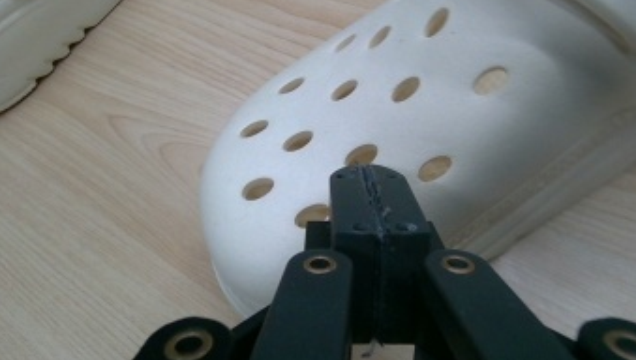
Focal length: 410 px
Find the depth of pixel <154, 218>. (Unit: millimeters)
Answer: 203 mm
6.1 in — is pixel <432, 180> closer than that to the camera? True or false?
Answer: True
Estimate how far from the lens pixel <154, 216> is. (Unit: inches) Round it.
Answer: 8 in
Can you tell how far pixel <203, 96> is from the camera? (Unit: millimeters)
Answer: 234 mm
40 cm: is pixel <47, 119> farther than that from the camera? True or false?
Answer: False
